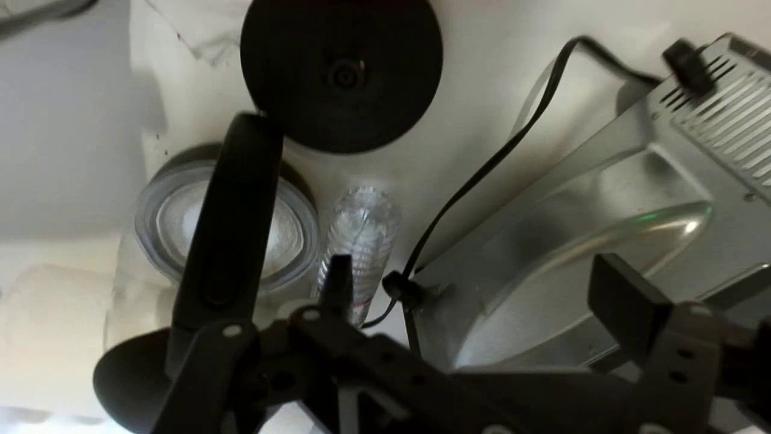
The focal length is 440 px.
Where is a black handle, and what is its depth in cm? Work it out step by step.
Position in the image: (226, 257)
Edge pixels: (192, 241), (263, 258)
Span in the image = sqrt((263 - 192)^2 + (258 - 241)^2) = 73 px
True span: about 3.6 cm
Depth = focal length * true span / span in the image = 440 * 3.6 / 73 = 21.7 cm
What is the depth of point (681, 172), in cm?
31.2
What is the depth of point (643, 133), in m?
0.353
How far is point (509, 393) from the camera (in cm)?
8.9
